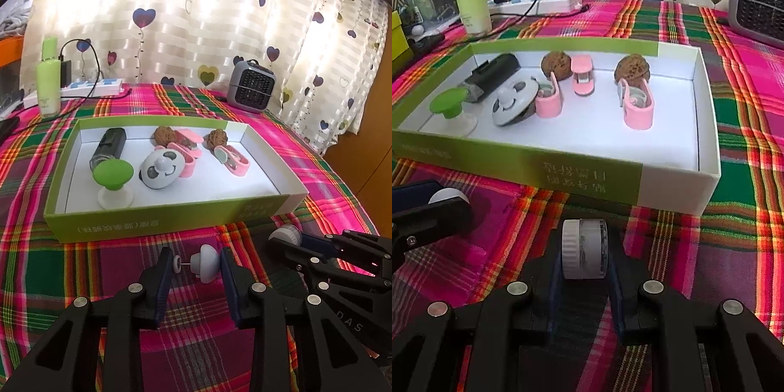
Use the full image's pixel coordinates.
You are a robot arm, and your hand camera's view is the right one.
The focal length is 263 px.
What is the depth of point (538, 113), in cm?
19.8
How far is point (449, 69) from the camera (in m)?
0.232
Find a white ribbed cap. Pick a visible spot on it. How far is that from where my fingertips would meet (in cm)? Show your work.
Where the fingertips would meet: at (583, 243), depth ≈ 12.9 cm
White ribbed cap: at (584, 248), depth ≈ 10.3 cm
Forward = object depth − fingertip depth = 10.3 − 12.9 = -2.6 cm
Right of the fingertips ≈ 0.0 cm
Down from the fingertips ≈ -0.5 cm
Total distance = √(forward² + right² + down²) = √((-2.6)² + 0.0² + (-0.5)²) = 2.6 cm
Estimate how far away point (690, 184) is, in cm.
11.7
